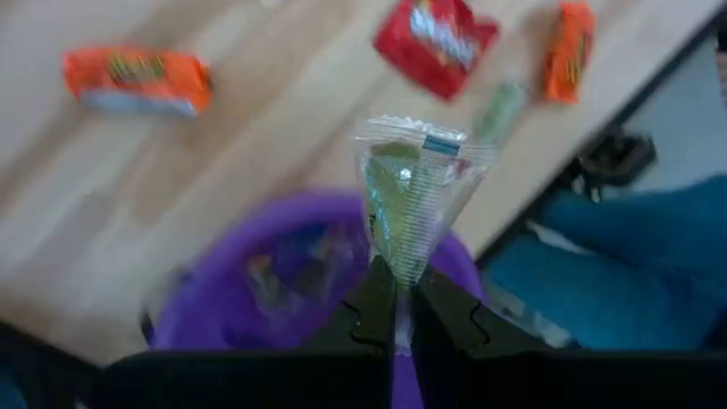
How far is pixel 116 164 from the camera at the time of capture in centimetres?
24.4

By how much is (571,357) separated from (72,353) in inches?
13.83

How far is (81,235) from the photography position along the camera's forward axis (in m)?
0.251

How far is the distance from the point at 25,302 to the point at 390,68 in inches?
12.12

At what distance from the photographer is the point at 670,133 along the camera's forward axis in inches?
15.23

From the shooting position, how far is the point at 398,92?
0.936 ft

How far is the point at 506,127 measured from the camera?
1.057ft

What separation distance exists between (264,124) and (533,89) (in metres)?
0.230

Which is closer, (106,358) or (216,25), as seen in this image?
(216,25)

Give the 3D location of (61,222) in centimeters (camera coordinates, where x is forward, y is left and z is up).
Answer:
(24.4, 20.5, -1.0)

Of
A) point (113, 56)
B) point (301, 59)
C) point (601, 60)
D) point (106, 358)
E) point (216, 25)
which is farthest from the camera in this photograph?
point (601, 60)

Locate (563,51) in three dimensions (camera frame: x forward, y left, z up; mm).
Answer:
(296, -160, 127)

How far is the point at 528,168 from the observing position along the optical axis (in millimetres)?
344

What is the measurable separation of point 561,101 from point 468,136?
98 millimetres

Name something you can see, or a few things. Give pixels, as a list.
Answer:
- purple plastic cup [233, 307]
- clear-wrapped green candy [411, 198]

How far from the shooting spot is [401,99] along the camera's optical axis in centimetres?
28.8

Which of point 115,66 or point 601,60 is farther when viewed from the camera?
point 601,60

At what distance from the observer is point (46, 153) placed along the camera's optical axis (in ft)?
0.756
